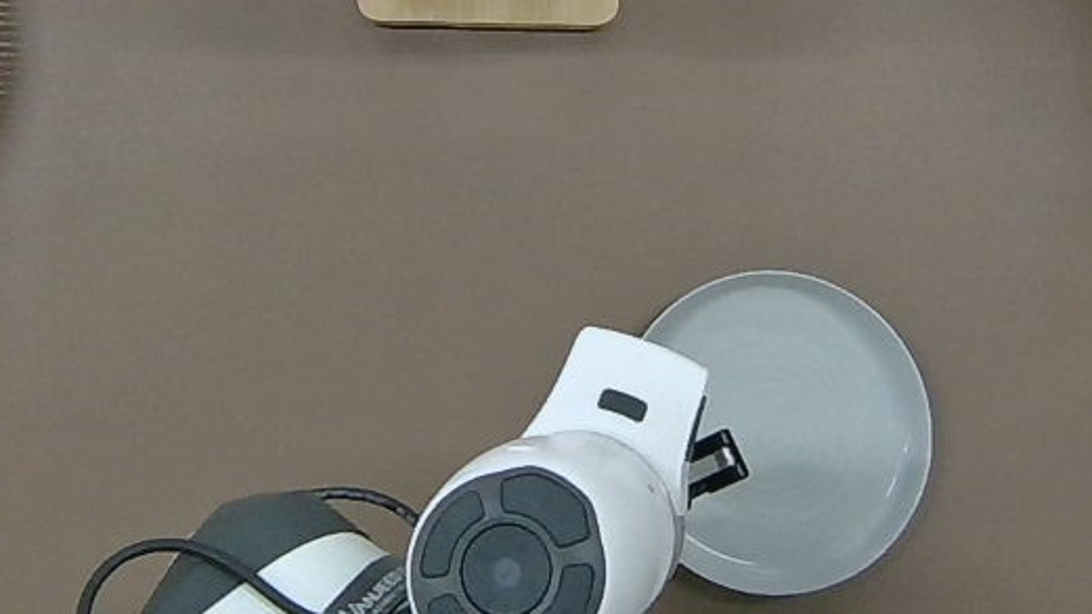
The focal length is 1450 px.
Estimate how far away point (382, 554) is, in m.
0.591
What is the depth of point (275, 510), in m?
0.581
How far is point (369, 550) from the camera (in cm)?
59.1
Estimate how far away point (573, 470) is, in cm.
52.8
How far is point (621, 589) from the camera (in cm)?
51.4
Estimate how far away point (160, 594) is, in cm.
55.7
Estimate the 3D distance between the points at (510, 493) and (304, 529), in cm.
11.2
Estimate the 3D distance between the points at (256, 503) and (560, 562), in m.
0.147
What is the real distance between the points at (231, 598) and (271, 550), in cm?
2.4
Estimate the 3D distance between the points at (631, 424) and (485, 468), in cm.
13.4
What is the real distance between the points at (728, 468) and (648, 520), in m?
0.190
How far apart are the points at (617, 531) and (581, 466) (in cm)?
2.8
